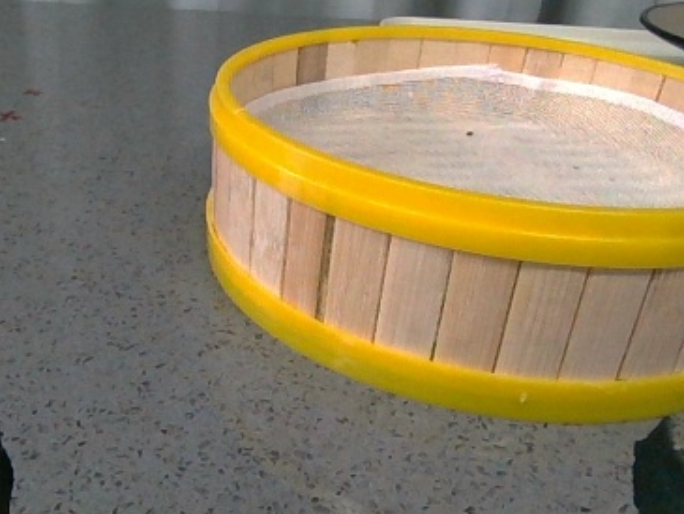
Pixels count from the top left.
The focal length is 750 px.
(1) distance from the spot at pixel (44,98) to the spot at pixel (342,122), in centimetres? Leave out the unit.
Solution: 21.2
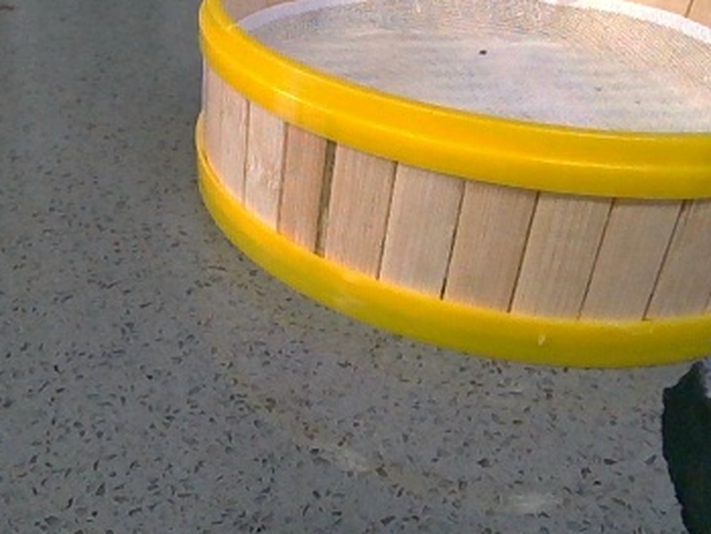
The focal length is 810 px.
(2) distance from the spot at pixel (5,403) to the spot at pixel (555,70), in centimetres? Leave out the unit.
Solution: 26.3
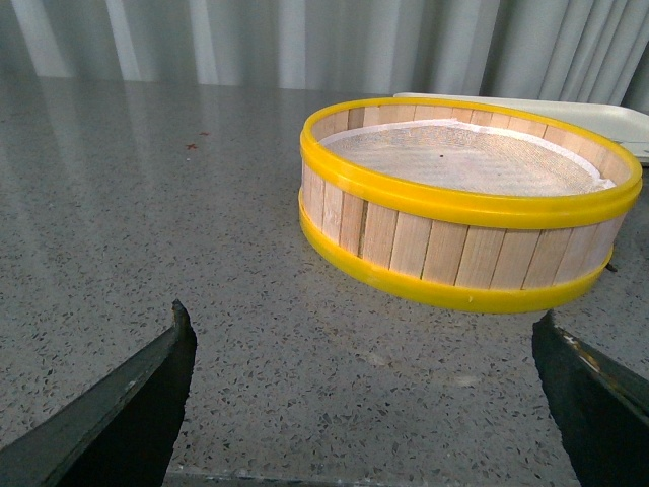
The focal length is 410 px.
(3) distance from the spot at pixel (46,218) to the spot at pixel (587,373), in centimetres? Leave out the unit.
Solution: 33.0
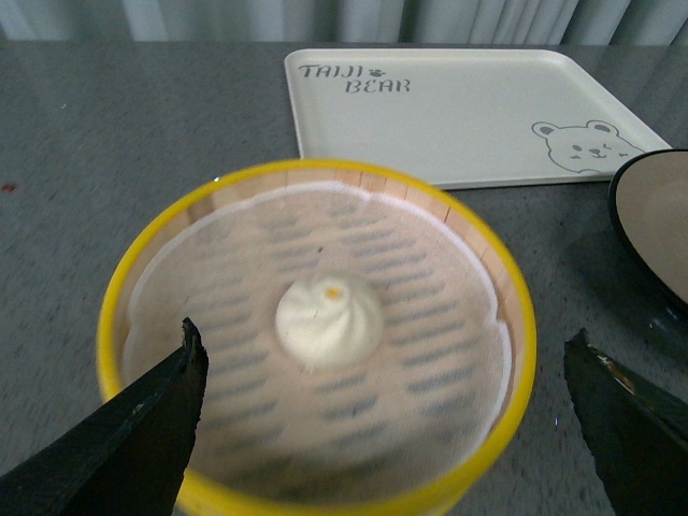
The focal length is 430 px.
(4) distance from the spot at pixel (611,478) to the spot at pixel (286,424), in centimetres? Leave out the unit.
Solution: 15.3
